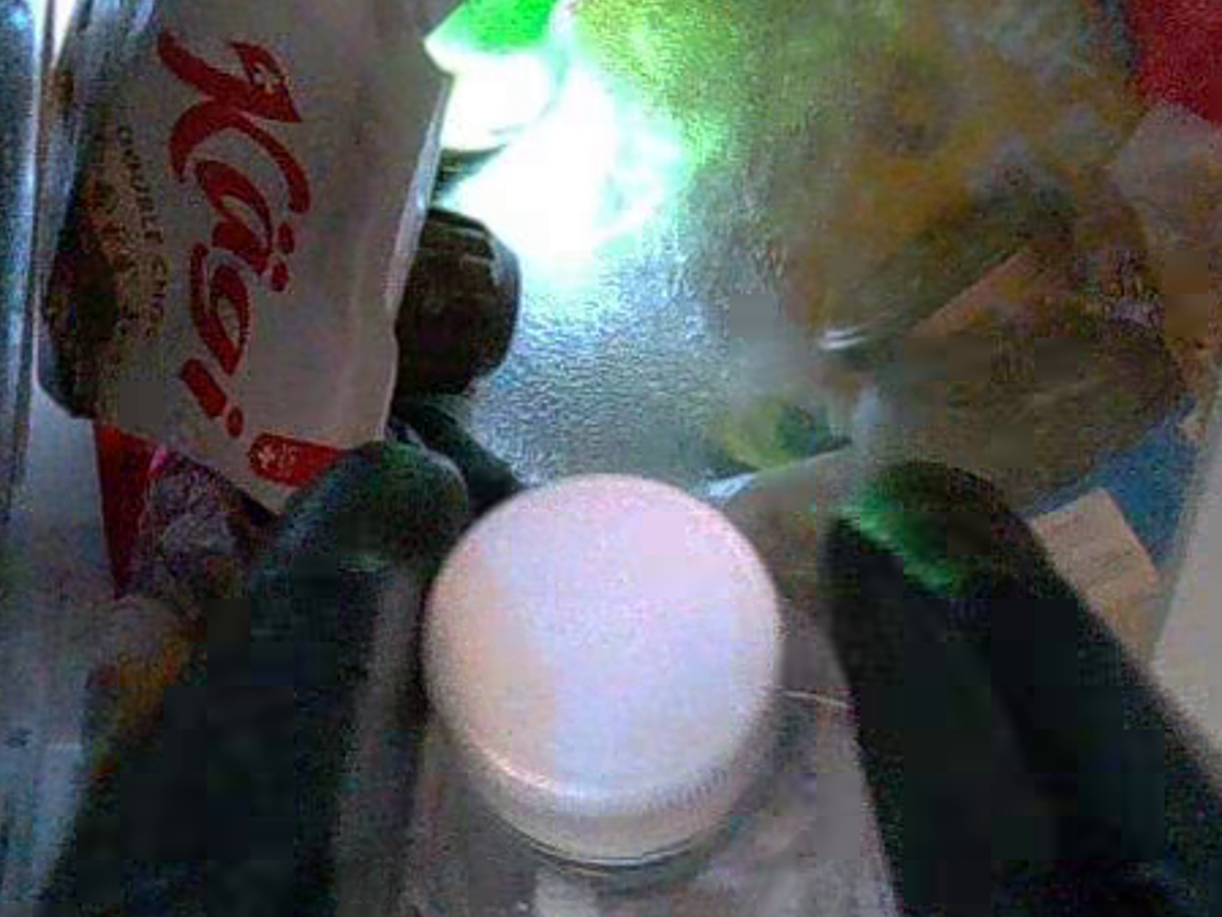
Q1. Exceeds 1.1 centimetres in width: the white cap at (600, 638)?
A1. Yep.

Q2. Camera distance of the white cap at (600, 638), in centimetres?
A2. 8.7 centimetres.

